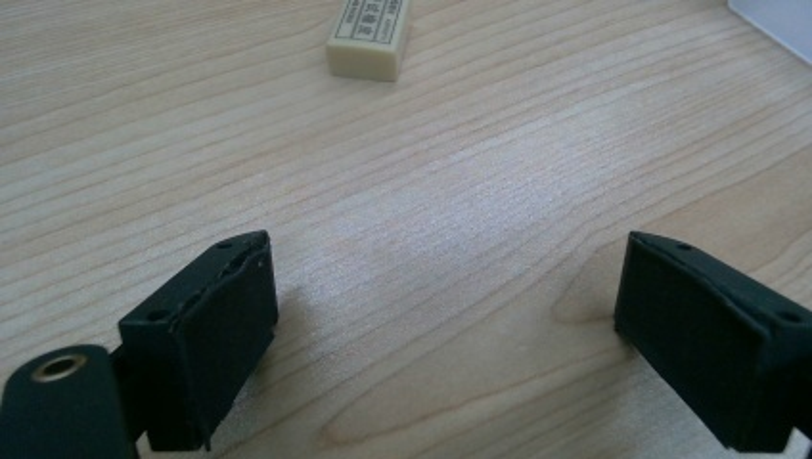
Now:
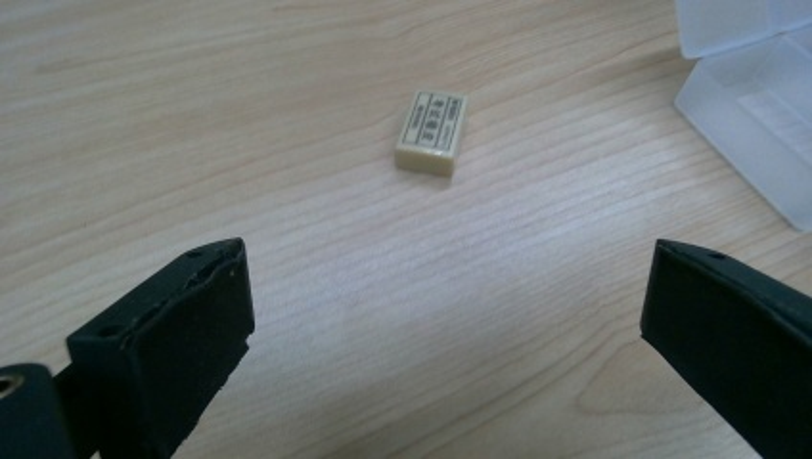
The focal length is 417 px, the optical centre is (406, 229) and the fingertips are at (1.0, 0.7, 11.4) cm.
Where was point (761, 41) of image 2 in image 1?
out of view
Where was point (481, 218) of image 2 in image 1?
[431, 122]
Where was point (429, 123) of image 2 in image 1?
[366, 17]
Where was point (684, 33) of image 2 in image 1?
out of view
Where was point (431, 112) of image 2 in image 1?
[368, 6]
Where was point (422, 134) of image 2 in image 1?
[357, 29]
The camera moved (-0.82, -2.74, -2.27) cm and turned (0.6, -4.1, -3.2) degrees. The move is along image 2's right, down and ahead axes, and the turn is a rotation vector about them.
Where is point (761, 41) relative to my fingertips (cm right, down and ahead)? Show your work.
In image 1: out of view, so can't triangulate
Estimated depth ≈ 16.7 cm
Right of the camera = (x − centre x) × depth / focal length = (761 − 406) × 16.7 / 417 = 14.2 cm
Down from the camera = (y − centre y) × depth / focal length = (41 − 229) × 16.7 / 417 = -7.5 cm
From the fingertips = (right, down, depth) − fingertips = (14.2, -7.5, 16.7) − (1.0, 0.7, 11.4) = (13.2, -8.2, 5.3) cm
Between the fingers? no
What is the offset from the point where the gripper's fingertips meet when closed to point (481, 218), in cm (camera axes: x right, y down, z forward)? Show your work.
In image 1: (431, 122)
Lens distortion: small
With the camera's turn undone = (431, 122) rotated by (-0.6, 4.1, 3.2) degrees = (467, 128)
Parallax in y = 128 − 218 = -90 px
Pixels from centre = 128 − 229 = -101 px
Depth = (focal length × move down − pixels from centre × move ahead) / parallax = (417 × (-2.74) − (-101) × (-2.27)) / (-90) = (-1142.58 − 229.27) / (-90) = -1371.85 / (-90) = 15.2 cm
Right of the camera = (x − centre x) × depth / focal length = (481 − 406) × 15.2 / 417 = 2.7 cm
Down from the camera = (y − centre y) × depth / focal length = (218 − 229) × 15.2 / 417 = -0.4 cm
From the fingertips = (right, down, depth) − fingertips = (2.7, -0.4, 15.2) − (1.0, 0.7, 11.4) = (1.7, -1.1, 3.8) cm
Between the fingers? no
